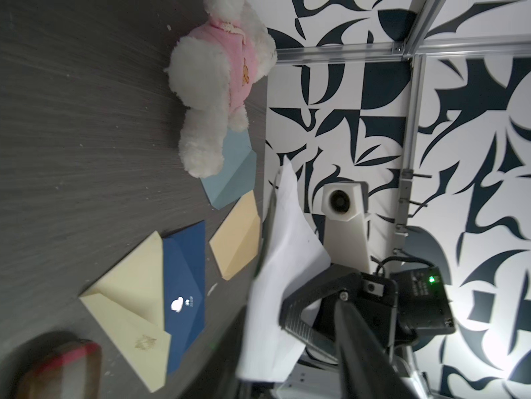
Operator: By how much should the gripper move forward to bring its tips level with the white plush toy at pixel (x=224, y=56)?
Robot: 22.1 cm.
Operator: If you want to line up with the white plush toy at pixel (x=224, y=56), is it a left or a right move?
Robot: Left.
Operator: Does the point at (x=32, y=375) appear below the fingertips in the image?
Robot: Yes.
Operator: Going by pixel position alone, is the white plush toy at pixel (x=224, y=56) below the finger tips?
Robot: No.
